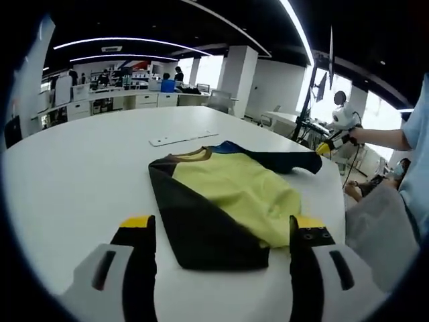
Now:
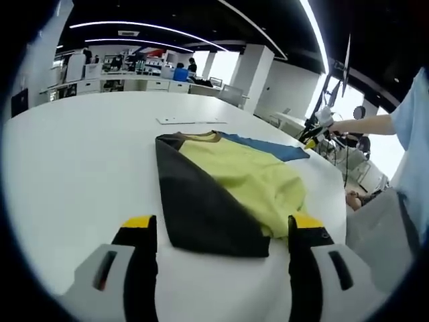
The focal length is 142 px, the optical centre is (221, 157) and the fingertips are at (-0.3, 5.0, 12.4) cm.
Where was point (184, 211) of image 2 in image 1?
[185, 235]
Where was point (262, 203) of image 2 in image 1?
[258, 219]
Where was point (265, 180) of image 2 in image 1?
[258, 195]
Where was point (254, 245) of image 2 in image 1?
[253, 255]
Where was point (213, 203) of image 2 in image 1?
[211, 225]
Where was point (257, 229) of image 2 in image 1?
[255, 242]
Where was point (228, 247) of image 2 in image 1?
[228, 260]
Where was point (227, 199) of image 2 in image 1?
[224, 218]
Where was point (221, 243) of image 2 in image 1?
[222, 260]
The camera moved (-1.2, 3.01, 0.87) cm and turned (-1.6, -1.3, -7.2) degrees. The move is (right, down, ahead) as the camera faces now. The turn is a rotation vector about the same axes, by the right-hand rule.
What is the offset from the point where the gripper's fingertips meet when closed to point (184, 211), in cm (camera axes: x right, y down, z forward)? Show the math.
In image 1: (185, 235)
Lens distortion: too large to triangulate
Depth by eye: about 16.4 cm
Right of the camera: about -4.6 cm
Down from the camera: about 6.8 cm
From the fingertips = (right, down, depth) - fingertips = (-4.6, 6.8, 16.4) - (-0.3, 5.0, 12.4) = (-4.3, 1.8, 4.0) cm
Between the fingers? no
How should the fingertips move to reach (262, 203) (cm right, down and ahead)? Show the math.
In image 1: (258, 219)
Lens distortion: too large to triangulate
Depth by eye: about 19.7 cm
Right of the camera: about 6.2 cm
Down from the camera: about 6.9 cm
From the fingertips = (right, down, depth) - fingertips = (6.2, 6.9, 19.7) - (-0.3, 5.0, 12.4) = (6.5, 1.9, 7.3) cm
Between the fingers? no
